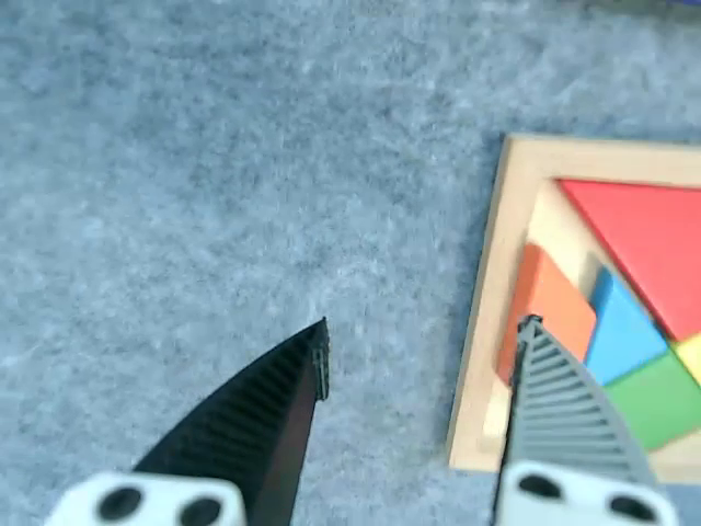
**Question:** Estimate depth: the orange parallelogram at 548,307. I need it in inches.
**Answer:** Roughly 5.8in

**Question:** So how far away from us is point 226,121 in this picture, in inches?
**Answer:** Roughly 5.4in

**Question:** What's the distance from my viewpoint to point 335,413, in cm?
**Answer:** Roughly 18.3cm

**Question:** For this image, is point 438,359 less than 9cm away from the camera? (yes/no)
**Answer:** No

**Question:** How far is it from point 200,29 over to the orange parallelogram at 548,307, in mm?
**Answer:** Roughly 123mm

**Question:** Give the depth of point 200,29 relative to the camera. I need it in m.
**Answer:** Roughly 0.127m

